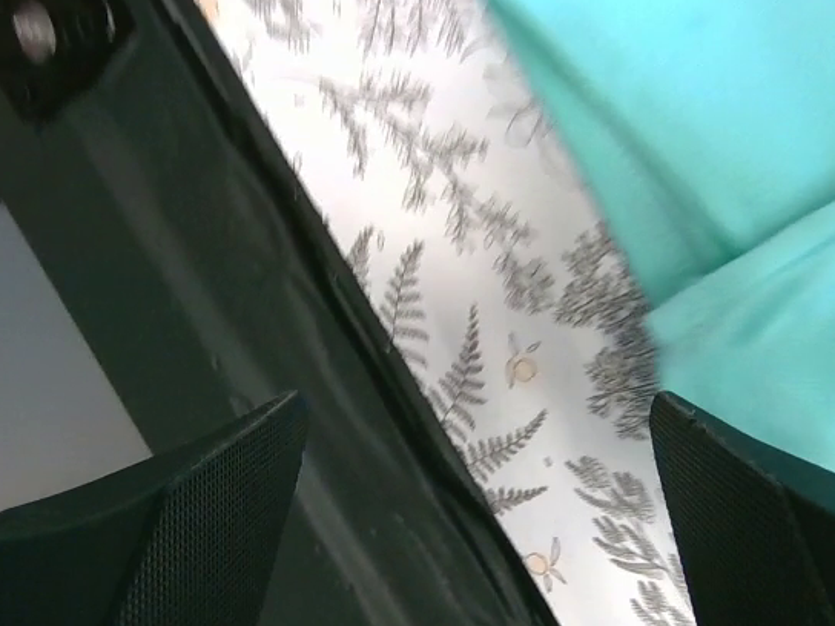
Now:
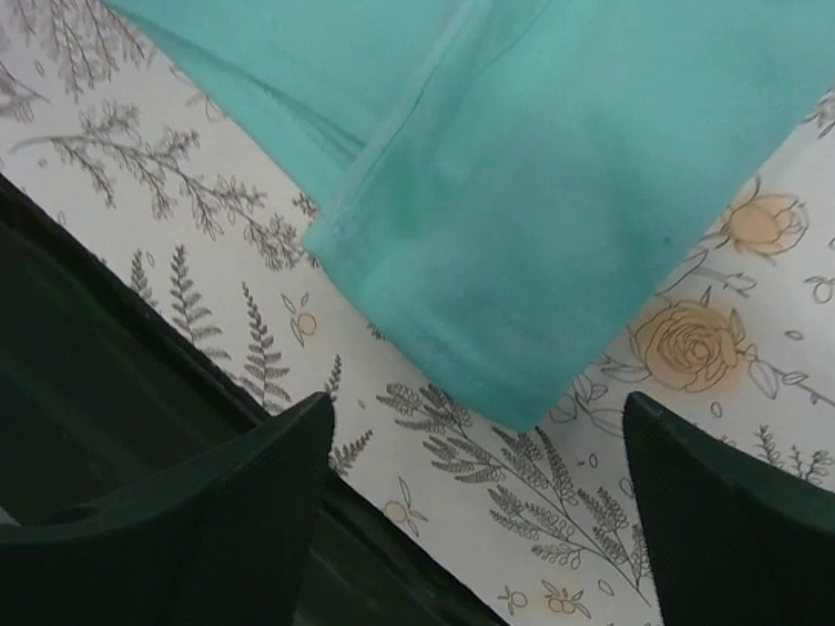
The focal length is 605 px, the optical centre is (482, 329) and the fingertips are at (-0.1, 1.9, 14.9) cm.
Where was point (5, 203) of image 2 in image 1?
[227, 111]
